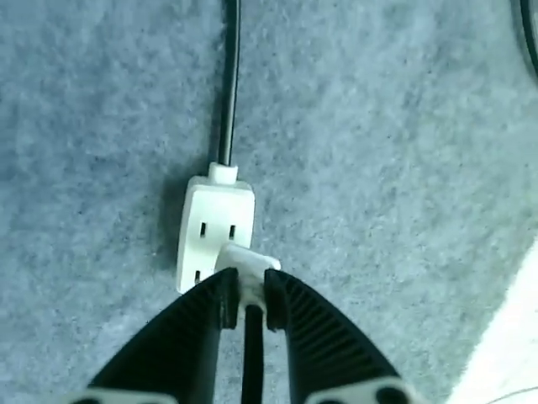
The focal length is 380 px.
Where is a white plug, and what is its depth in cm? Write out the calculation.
Position in the image: (217, 218)
Endpoints: (180, 225), (251, 235)
Apparent span = √((251 - 180)² + (235 - 225)²) = 72 px
Real span ≈ 3.0 cm
Distance = focal length × real span / apparent span = 380 × 3.0 / 72 = 15.8 cm
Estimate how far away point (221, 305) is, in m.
0.110
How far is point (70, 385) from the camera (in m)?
0.193
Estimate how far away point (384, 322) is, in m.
0.210
